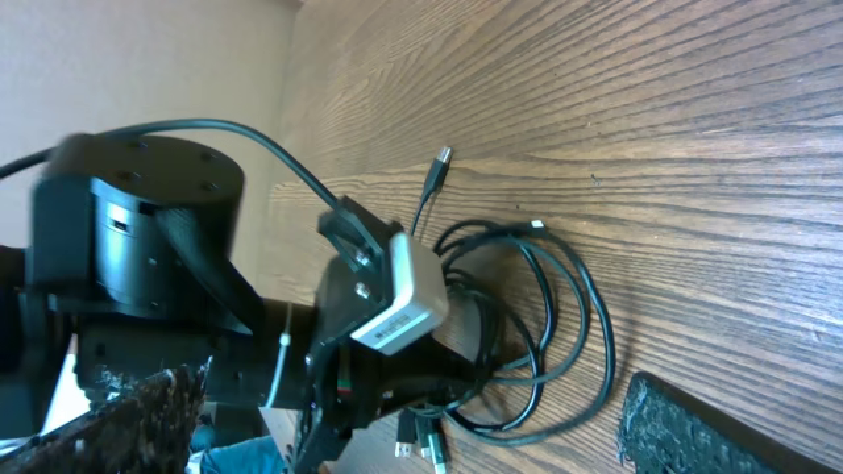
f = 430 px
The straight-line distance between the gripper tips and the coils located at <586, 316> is six inches.
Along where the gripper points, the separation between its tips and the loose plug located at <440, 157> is eleven inches.
